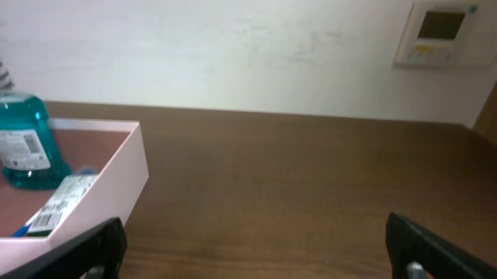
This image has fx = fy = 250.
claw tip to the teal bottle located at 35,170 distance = 36.0 centimeters
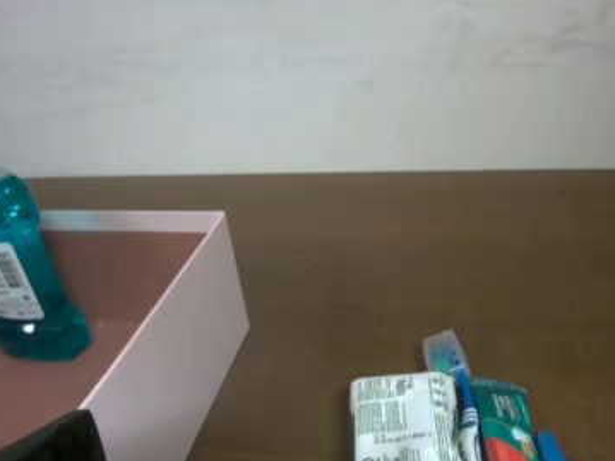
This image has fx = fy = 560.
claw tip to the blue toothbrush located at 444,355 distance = 25.6 centimeters
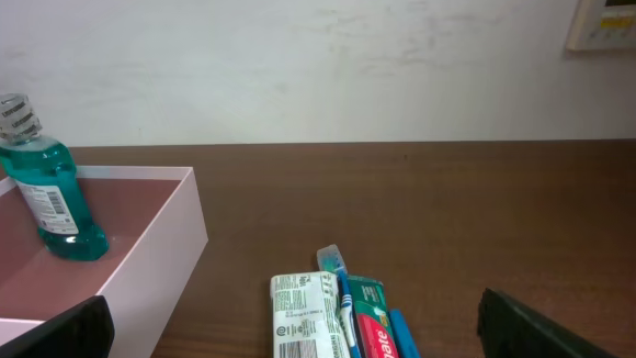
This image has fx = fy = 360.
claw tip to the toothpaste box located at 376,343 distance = 19.4 centimeters
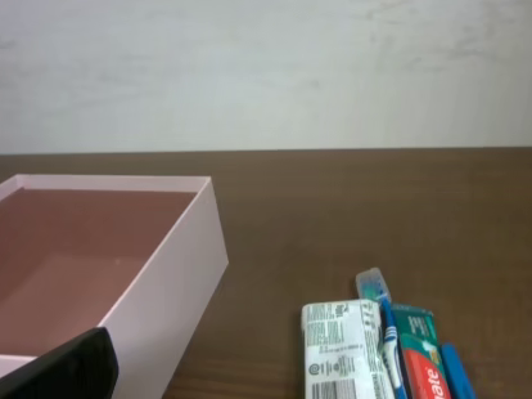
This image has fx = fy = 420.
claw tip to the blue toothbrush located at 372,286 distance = 25.9 centimeters
